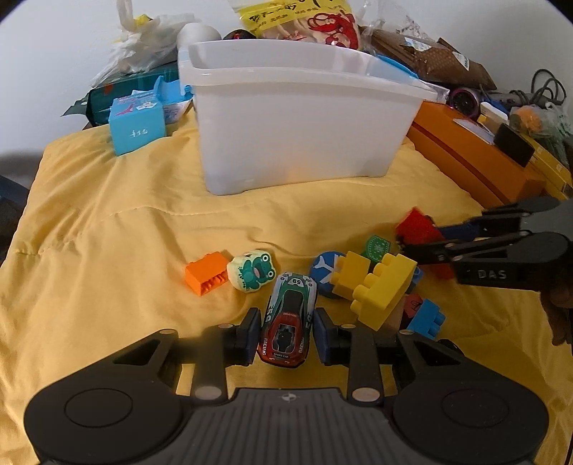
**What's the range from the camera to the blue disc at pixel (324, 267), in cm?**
20.1 cm

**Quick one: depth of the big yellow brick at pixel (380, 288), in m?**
0.145 m

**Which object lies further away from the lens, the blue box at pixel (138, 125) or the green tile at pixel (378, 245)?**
the blue box

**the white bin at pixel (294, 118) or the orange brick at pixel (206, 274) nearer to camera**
the orange brick

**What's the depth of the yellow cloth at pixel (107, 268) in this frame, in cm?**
17.9 cm

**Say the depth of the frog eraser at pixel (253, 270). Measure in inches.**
7.2 in

